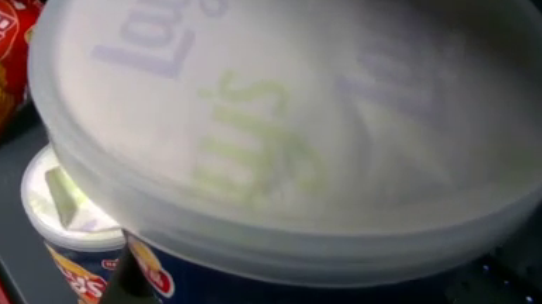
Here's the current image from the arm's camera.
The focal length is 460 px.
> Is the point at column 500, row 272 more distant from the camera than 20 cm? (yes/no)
Yes
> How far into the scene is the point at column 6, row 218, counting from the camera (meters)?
About 0.413 m
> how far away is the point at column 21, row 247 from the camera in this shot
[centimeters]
About 39.4 cm
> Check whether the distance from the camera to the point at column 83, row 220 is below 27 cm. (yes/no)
Yes
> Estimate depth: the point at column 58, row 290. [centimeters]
About 36.9 cm
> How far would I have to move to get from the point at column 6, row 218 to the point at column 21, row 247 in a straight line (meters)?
About 0.040 m
